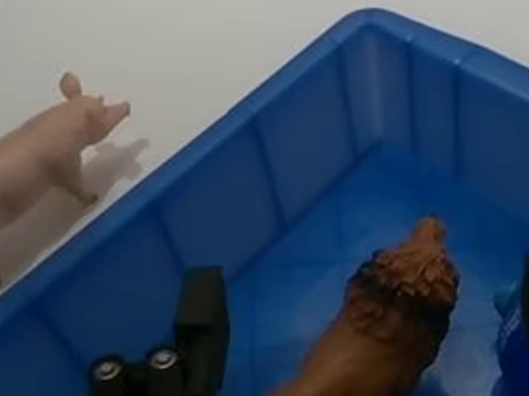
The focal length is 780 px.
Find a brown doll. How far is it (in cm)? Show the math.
Pixel: (365, 351)
Opposite edges: (328, 329), (413, 390)
Apparent span = sqrt((413 - 328)**2 + (390 - 329)**2) = 105 px
Real span ~ 3.2 cm
Distance from the camera = focal length * real span / apparent span = 780 * 3.2 / 105 = 23.8 cm
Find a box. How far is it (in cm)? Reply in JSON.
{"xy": [278, 177], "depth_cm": 30.6}
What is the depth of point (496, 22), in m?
0.41
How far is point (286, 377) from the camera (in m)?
0.28
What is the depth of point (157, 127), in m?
0.39
